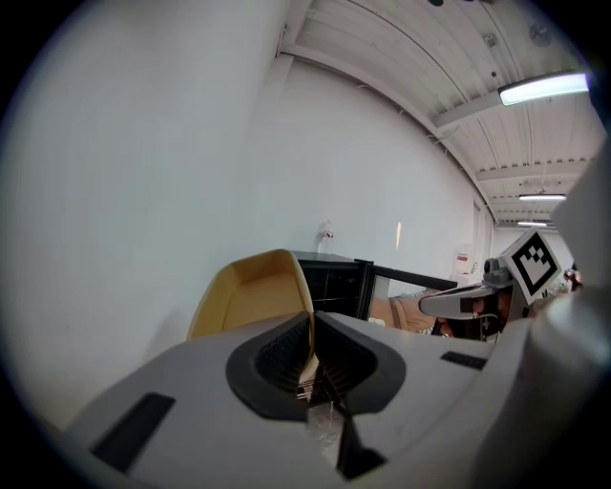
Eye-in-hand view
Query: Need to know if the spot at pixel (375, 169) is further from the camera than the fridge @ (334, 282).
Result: Yep.
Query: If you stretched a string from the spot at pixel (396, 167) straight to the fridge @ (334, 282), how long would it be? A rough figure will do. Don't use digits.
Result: One hundred twenty-four centimetres.
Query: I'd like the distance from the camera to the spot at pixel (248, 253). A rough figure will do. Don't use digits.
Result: Eighty-one centimetres.
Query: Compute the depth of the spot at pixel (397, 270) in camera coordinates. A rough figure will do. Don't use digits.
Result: Fifty-three centimetres.
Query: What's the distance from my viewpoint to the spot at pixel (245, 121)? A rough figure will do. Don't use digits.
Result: Sixty-six centimetres.
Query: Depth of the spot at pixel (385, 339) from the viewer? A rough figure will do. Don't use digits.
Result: Six centimetres.
